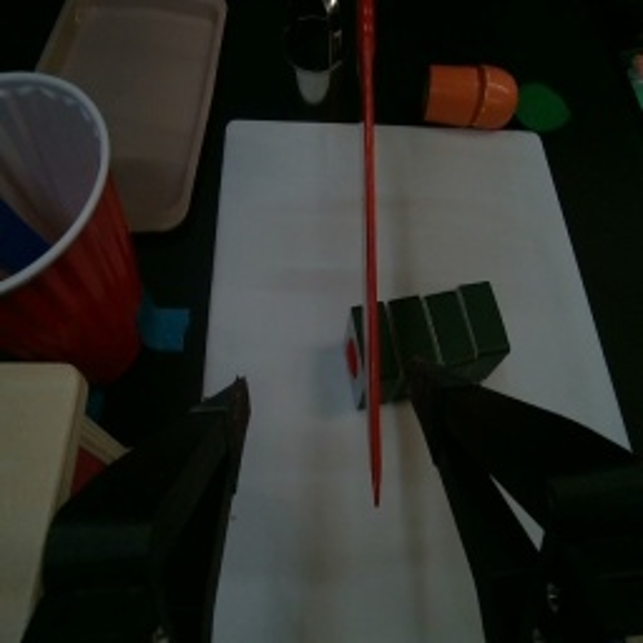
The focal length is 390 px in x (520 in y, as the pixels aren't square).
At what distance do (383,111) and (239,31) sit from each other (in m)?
0.160

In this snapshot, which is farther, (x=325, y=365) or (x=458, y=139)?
(x=458, y=139)

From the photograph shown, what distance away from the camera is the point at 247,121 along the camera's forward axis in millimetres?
343

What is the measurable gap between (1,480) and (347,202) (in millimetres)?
258

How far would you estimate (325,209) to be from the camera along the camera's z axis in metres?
0.315

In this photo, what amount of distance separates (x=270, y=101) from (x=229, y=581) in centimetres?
29.8

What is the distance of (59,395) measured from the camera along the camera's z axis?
5.46 inches

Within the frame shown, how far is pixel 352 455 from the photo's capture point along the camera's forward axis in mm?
249

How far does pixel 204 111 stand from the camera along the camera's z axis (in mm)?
341

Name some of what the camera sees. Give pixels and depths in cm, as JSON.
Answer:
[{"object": "white board", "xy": [277, 277], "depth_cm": 29.1}]

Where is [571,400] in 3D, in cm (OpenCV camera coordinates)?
(17.6, 3.8, 27.1)

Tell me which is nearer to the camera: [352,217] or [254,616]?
[254,616]

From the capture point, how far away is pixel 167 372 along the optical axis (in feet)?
0.861

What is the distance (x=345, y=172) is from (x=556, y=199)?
0.185 m

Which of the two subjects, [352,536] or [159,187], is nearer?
[352,536]

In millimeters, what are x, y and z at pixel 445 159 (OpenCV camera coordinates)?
(110, -112, 342)

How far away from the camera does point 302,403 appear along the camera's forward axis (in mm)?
259

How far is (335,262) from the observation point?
0.979ft
